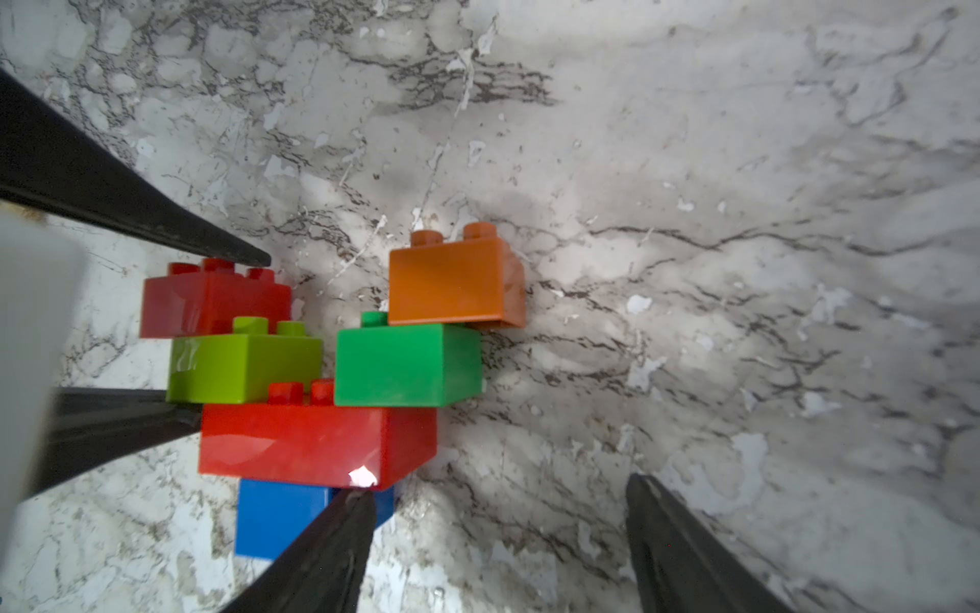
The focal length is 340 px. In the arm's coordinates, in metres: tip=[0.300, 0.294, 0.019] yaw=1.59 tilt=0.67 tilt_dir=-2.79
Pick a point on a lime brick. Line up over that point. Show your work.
Lime brick: pixel (226, 369)
Going straight down, the gripper lands at: (505, 484)
Offset right in the image ≈ -0.075 m
Offset up in the image ≈ 0.033 m
Image right, in the arm's axes = (cos(yaw), sin(yaw)) = (cos(1.59), sin(1.59)) = (-0.019, 1.000)
Image up, in the arm's axes = (-sin(yaw), cos(yaw)) = (-1.000, -0.019)
Move = offset right * image right + offset up * image up = -0.075 * (-0.019, 1.000) + 0.033 * (-1.000, -0.019) = (-0.032, -0.076) m
New position = tip + move = (0.300, 0.294) + (-0.032, -0.076) = (0.268, 0.218) m
Distance to move = sqrt((-0.032)^2 + (-0.076)^2) = 0.082 m
Lined up already (within 0.02 m)? 0.082 >= 0.02, so no
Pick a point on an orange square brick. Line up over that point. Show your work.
Orange square brick: pixel (457, 282)
Going straight down, the gripper lands at: (505, 484)
Offset right in the image ≈ -0.005 m
Offset up in the image ≈ 0.054 m
Image right, in the arm's axes = (cos(yaw), sin(yaw)) = (cos(1.59), sin(1.59)) = (-0.019, 1.000)
Image up, in the arm's axes = (-sin(yaw), cos(yaw)) = (-1.000, -0.019)
Move = offset right * image right + offset up * image up = -0.005 * (-0.019, 1.000) + 0.054 * (-1.000, -0.019) = (-0.054, -0.006) m
New position = tip + move = (0.300, 0.294) + (-0.054, -0.006) = (0.246, 0.288) m
Distance to move = sqrt((-0.054)^2 + (-0.006)^2) = 0.054 m
Lined up already (within 0.02 m)? 0.054 >= 0.02, so no
